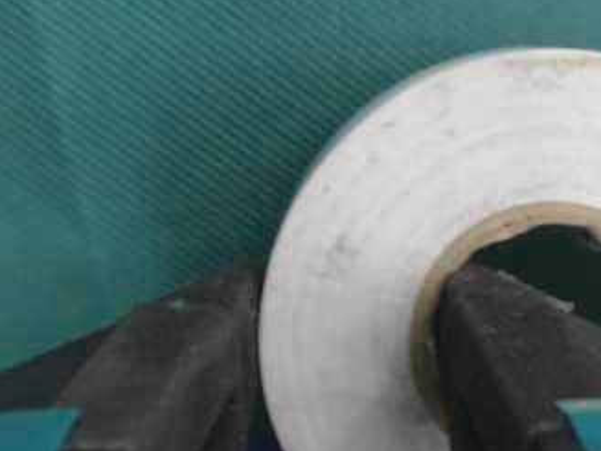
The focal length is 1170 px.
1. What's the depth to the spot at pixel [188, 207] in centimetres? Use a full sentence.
The distance from the camera to the spot at pixel [188, 207] comes out to 18.4 cm.
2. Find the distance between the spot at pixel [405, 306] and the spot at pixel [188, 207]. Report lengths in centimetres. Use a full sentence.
A straight line from the spot at pixel [405, 306] to the spot at pixel [188, 207] would be 5.0 cm long.
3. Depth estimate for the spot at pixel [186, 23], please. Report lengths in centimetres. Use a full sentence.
The camera is separated from the spot at pixel [186, 23] by 18.0 cm.
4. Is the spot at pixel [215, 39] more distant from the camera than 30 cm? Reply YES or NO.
NO.
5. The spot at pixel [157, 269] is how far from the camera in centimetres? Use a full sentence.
From the viewpoint of this photo, the spot at pixel [157, 269] is 18.5 cm away.
